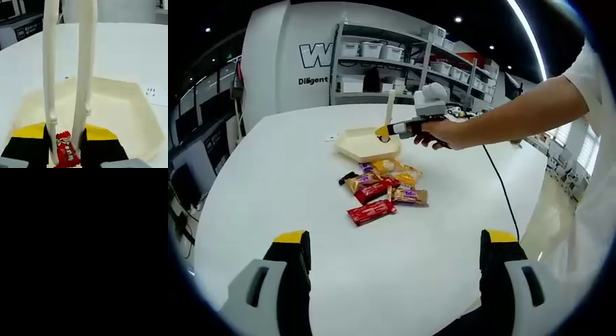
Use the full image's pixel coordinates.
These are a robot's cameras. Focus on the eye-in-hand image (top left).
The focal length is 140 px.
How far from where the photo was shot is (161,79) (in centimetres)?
28.2

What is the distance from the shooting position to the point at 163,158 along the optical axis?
5.73 inches

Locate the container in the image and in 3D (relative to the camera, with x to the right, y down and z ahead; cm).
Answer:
(128, 108), at (7.2, 4.0, 22.1)

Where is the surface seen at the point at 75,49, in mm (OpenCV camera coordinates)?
(-27, -118, 481)

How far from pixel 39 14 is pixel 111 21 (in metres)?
1.27

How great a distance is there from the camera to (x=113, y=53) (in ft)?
1.38

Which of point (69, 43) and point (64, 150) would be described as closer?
point (64, 150)

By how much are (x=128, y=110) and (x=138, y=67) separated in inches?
6.13

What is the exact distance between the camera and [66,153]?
0.354ft

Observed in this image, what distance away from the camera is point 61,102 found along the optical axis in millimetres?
256

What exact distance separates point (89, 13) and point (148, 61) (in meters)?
0.34

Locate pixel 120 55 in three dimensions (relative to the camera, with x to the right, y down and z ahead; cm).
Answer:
(11.0, -8.1, 40.1)

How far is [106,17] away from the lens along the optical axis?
2.28 m

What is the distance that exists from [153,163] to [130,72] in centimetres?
22.1

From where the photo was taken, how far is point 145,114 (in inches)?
7.26

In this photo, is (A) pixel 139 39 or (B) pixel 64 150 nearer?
(B) pixel 64 150

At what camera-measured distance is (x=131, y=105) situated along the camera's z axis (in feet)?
0.72

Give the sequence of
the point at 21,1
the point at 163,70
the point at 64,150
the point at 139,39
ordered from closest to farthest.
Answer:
the point at 64,150 < the point at 163,70 < the point at 139,39 < the point at 21,1
